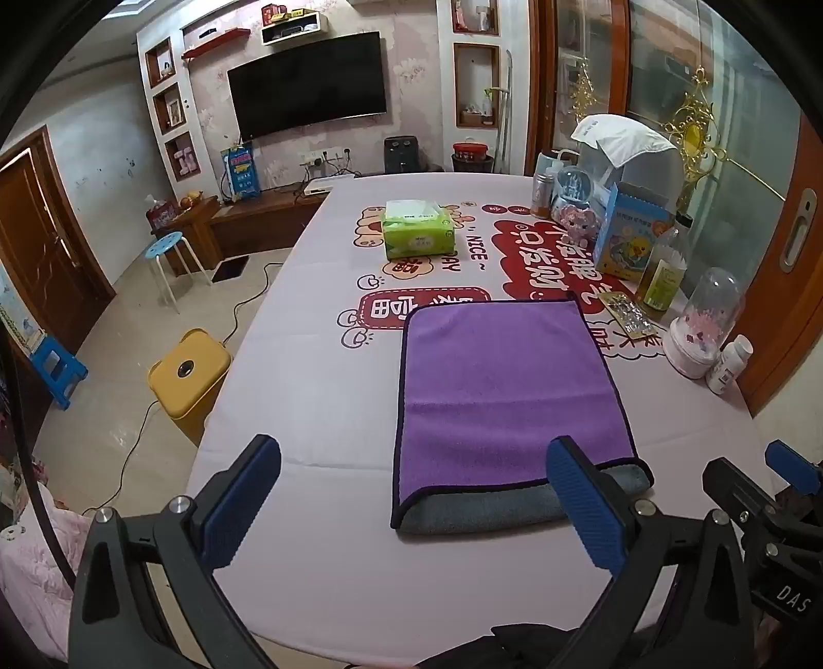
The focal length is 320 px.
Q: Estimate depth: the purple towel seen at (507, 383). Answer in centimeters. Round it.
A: 39 cm.
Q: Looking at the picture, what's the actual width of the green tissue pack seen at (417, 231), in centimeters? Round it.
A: 14 cm, roughly.
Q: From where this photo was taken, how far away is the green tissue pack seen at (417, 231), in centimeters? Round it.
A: Somewhere near 56 cm.
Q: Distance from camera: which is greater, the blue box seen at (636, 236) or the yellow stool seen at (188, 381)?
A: I think the yellow stool.
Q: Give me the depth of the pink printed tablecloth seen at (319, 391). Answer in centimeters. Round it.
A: About 41 cm.
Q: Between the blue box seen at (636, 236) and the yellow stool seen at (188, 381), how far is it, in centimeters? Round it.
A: About 122 cm, straight-line.
